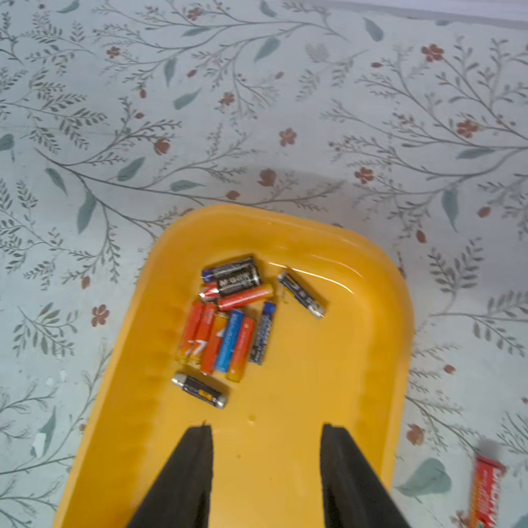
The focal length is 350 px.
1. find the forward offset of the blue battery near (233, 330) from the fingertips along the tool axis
Roughly 14.4 cm ahead of the tips.
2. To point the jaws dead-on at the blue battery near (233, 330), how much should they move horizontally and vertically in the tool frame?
Go 2.5 cm left and 7.6 cm down.
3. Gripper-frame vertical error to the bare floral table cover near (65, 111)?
Go 5.0 cm up.
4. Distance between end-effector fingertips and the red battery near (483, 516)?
It measures 19.6 cm.
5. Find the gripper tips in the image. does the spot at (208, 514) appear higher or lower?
In the image, the spot at (208, 514) appears lower than the gripper tips.
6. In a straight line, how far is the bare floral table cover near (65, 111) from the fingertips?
I'd put it at 38.1 cm.
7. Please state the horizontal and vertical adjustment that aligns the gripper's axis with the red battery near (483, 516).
It's 13.0 cm right and 13.6 cm down.
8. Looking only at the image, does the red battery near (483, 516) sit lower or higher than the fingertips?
In the image, the red battery near (483, 516) appears lower than the fingertips.
